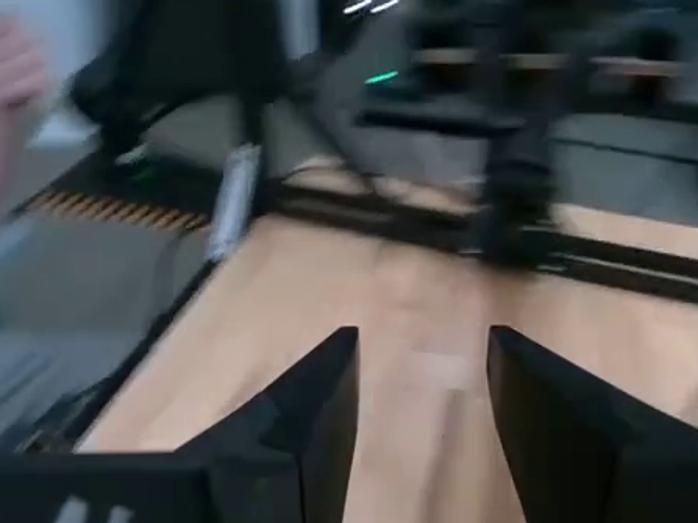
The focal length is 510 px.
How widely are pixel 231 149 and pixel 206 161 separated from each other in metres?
0.136

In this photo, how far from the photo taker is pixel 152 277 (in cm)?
65.6

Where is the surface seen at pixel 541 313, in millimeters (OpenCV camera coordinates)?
(238, 64, 612)

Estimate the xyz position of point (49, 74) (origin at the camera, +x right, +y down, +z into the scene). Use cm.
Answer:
(-32.2, -20.2, 56.4)

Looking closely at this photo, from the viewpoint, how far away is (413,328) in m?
0.590

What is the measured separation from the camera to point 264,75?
62.4cm

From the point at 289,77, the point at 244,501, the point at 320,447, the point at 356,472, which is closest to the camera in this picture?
the point at 244,501

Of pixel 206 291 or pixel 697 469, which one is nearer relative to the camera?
pixel 697 469

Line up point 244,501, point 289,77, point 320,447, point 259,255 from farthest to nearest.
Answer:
point 259,255, point 289,77, point 320,447, point 244,501

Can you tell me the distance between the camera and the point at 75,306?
0.615 meters

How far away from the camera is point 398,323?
0.596 metres

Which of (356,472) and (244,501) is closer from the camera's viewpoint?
(244,501)

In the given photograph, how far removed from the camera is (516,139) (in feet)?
1.931

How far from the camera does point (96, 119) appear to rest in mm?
762

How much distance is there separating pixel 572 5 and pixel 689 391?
1.421 feet

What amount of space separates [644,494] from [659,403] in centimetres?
56.2

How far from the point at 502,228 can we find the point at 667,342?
241 mm

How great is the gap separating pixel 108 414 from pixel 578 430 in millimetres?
525

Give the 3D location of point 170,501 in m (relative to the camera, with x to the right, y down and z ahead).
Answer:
(-0.013, 0.017, 0.038)

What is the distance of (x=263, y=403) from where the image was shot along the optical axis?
0.073m

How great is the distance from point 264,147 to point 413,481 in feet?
1.517

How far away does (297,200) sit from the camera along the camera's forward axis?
0.760 metres

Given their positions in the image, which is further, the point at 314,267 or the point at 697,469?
the point at 314,267
